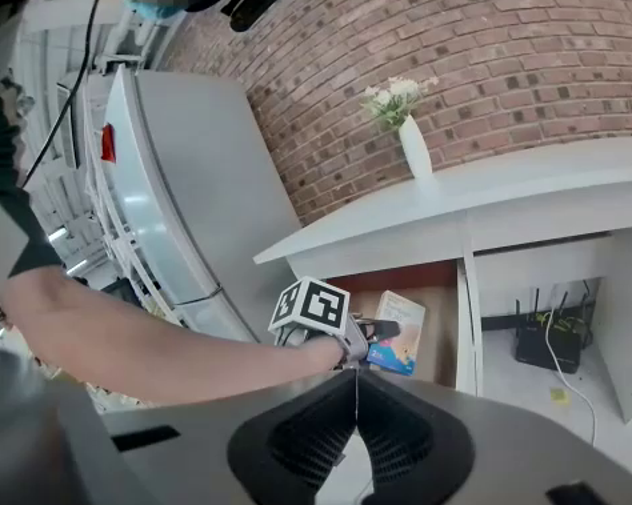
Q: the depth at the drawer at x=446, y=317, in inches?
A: It's about 12.0 inches away.
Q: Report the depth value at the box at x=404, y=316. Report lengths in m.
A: I'd estimate 0.331 metres.
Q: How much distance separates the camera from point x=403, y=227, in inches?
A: 9.7 inches or so.
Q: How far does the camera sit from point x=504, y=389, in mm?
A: Point x=504, y=389 sits about 414 millimetres away.
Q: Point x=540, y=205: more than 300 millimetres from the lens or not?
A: Nope.
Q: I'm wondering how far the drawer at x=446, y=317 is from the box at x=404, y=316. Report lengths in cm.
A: It comes to 7.8 centimetres.
